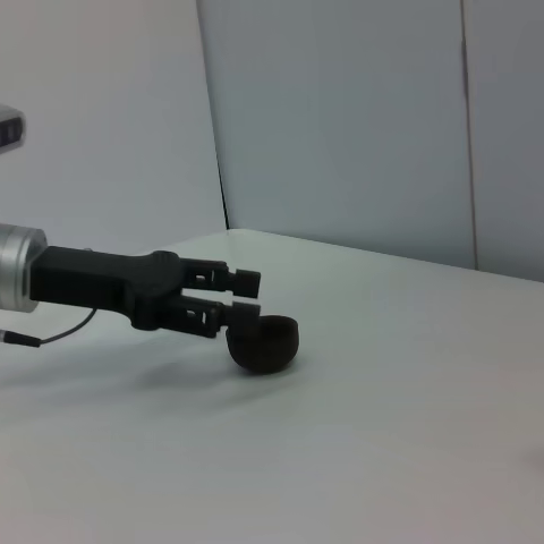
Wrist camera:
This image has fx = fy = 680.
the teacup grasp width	2 in
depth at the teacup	18 in
